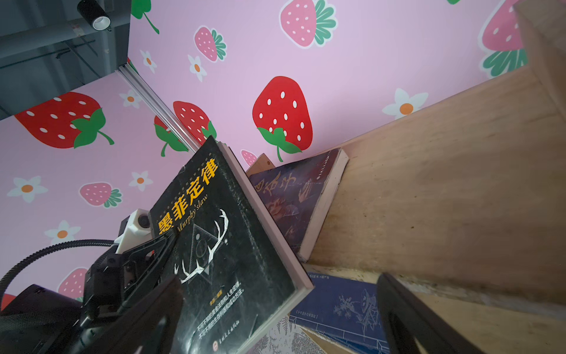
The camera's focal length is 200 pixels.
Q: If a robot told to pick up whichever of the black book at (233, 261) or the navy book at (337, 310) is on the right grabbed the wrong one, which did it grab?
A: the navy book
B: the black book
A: B
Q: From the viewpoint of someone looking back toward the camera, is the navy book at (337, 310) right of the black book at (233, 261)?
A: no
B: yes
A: A
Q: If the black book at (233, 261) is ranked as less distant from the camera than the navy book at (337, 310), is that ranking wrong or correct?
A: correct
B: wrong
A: A
